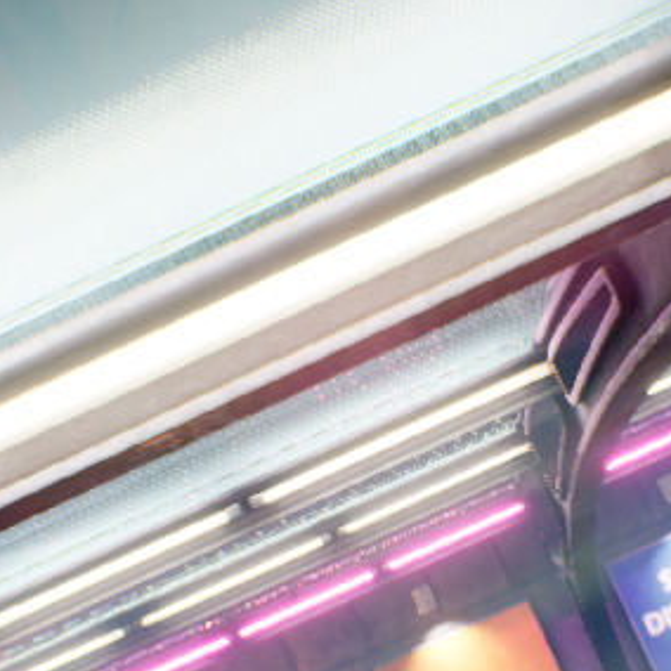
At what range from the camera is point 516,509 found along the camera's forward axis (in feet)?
33.6

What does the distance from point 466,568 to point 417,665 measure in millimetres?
1674

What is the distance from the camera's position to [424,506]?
25.1 ft

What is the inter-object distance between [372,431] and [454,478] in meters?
2.83

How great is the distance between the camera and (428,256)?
1509 millimetres

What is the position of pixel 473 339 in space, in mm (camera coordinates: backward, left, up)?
(-21115, -3937, -226)

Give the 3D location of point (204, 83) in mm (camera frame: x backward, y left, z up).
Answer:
(-12836, 1922, 3711)

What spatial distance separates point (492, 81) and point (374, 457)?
1118cm

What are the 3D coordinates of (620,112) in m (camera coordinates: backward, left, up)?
(-1.51, -0.56, 0.42)

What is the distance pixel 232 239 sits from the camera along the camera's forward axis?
1809cm

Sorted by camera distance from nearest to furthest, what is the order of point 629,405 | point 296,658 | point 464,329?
1. point 629,405
2. point 296,658
3. point 464,329

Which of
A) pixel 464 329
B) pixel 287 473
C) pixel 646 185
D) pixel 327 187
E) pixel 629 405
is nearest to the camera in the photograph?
pixel 646 185

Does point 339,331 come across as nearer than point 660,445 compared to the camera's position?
Yes

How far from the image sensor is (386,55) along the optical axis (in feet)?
37.1

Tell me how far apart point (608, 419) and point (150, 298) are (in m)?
3.42

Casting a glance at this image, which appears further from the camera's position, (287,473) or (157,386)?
(287,473)

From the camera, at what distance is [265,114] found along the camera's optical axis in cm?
1262

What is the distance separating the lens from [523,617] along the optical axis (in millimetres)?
10756

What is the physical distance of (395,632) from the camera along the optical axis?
11116 mm

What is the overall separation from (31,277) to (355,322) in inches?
728

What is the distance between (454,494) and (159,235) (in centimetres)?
1248

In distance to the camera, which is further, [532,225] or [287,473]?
[287,473]

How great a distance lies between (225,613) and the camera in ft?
38.2
